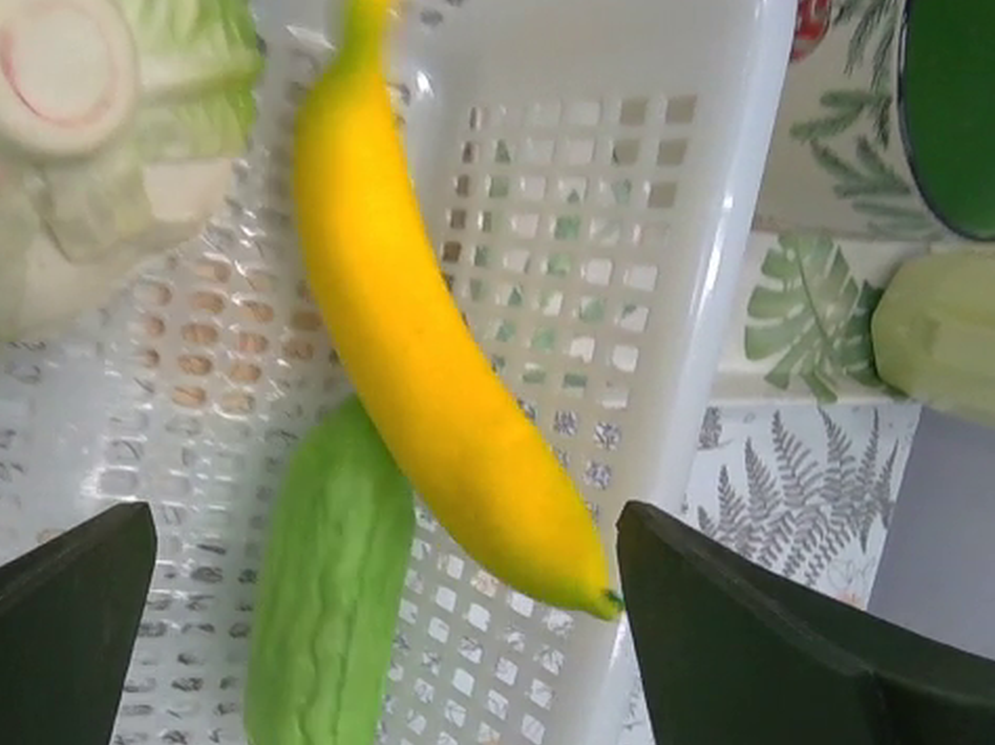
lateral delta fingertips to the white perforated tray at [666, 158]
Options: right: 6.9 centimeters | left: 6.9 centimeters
right: 6.9 centimeters
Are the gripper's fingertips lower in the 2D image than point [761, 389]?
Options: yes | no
yes
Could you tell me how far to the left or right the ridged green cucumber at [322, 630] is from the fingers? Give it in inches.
left: 0.7 inches
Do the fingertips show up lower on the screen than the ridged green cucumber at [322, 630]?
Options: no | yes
no
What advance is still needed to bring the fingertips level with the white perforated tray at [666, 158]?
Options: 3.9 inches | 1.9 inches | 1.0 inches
3.9 inches
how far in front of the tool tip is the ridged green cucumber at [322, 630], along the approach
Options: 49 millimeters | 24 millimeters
24 millimeters
